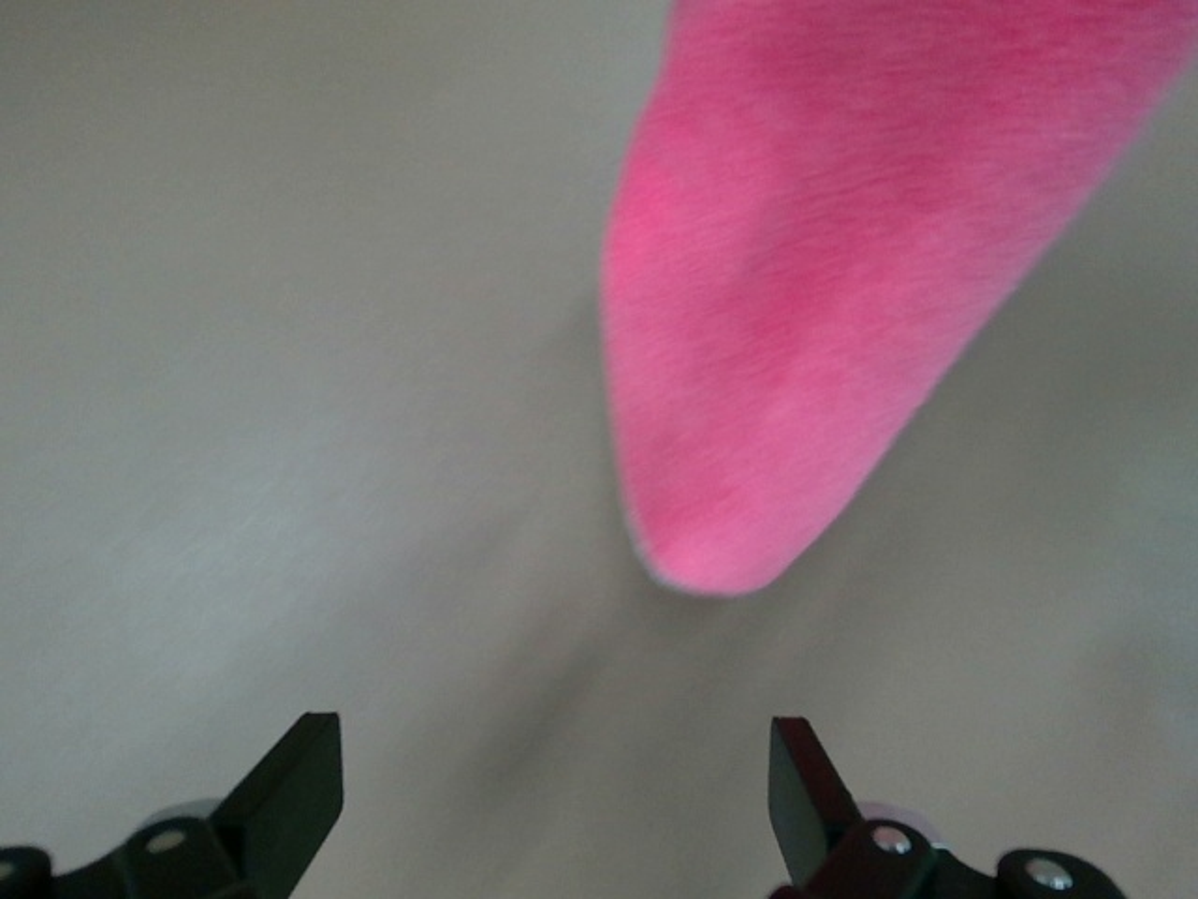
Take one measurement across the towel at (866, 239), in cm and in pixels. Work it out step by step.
Actual size ≈ 10.0 cm
Opposite edges: (659, 76), (980, 329)
Size in the image = √((980 − 659)² + (329 − 76)²) = 409 px
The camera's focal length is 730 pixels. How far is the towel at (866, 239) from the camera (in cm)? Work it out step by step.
Depth = focal length × actual size ÷ size in the image = 730 × 10.0 ÷ 409 = 17.8 cm
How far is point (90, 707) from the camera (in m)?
0.310
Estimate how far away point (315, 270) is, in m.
0.364
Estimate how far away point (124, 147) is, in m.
0.351
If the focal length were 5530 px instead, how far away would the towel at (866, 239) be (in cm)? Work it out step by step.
Depth = focal length × actual size ÷ size in the image = 5530 × 10.0 ÷ 409 = 135.2 cm
